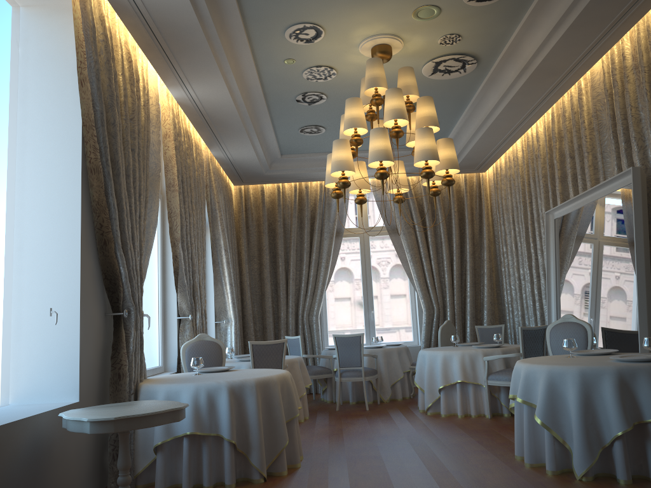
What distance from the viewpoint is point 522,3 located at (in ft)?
18.5

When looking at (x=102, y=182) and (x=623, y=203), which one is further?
(x=623, y=203)

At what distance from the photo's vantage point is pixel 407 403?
28.4 feet

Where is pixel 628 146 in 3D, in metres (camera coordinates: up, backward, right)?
(1.06, -6.10, 3.28)

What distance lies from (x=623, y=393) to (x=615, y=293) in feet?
6.66

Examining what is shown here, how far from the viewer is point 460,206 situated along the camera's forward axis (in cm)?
1121

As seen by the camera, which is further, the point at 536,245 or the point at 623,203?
the point at 536,245

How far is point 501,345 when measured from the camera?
7417mm

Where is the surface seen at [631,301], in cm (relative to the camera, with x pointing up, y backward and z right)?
(-57, -560, 304)

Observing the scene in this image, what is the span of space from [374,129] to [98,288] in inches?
115

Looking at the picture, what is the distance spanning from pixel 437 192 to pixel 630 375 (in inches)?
111

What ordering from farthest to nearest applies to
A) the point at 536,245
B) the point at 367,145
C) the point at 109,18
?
the point at 367,145 > the point at 536,245 > the point at 109,18

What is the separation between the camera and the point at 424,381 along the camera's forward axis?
24.9ft

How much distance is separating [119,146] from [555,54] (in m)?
4.67

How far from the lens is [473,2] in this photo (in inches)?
218

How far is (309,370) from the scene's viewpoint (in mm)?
9031

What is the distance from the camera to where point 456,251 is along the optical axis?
1083cm

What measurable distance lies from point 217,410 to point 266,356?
2.05m

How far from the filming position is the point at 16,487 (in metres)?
3.42

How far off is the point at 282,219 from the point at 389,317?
7.63 metres

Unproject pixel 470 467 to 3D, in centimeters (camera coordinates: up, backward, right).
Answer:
(-187, -472, 122)

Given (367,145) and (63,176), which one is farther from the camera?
(367,145)

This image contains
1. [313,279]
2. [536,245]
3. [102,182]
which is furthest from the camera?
[313,279]
